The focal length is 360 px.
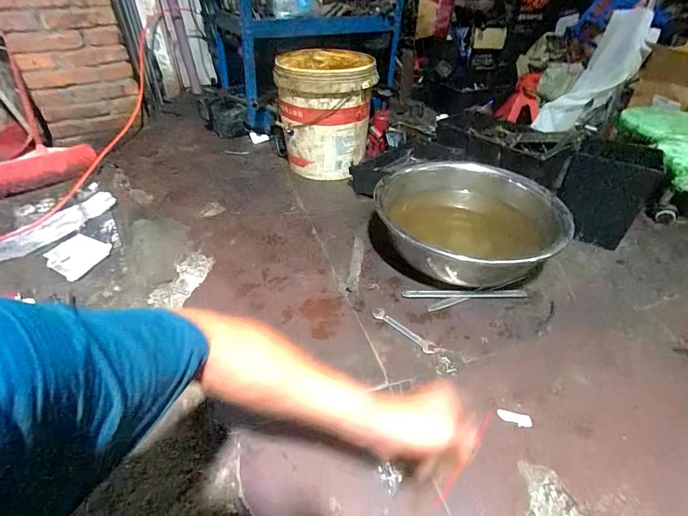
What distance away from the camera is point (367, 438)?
1.181 ft

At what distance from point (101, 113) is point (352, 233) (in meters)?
1.254

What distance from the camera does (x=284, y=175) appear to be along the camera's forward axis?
3.829 feet

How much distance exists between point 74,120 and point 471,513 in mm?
1818

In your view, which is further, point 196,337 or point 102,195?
point 102,195

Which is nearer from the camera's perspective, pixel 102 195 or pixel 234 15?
pixel 102 195

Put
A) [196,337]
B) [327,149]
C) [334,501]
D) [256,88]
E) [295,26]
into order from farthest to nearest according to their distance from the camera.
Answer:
[256,88], [295,26], [327,149], [334,501], [196,337]

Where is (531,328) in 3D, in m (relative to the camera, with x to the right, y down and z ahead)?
(0.359, 0.134, 0.691)

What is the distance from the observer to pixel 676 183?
0.952 metres

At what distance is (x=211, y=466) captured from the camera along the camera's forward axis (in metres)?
0.528

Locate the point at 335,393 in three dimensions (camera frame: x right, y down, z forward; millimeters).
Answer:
(-8, 133, 357)

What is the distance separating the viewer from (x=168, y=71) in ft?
5.671

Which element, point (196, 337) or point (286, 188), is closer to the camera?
point (196, 337)

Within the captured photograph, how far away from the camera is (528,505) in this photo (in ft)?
1.646

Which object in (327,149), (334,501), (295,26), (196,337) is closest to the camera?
(196,337)

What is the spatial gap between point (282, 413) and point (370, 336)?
35.4cm

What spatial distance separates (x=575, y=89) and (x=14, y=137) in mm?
2303

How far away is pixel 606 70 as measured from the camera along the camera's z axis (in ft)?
4.576

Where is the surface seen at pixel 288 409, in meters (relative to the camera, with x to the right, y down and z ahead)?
(-0.054, 0.147, 0.351)

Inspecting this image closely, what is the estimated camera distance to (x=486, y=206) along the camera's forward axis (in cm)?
97.1

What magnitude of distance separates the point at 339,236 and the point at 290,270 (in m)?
0.174

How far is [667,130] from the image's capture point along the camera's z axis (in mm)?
1155

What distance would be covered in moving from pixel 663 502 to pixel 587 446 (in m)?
0.100
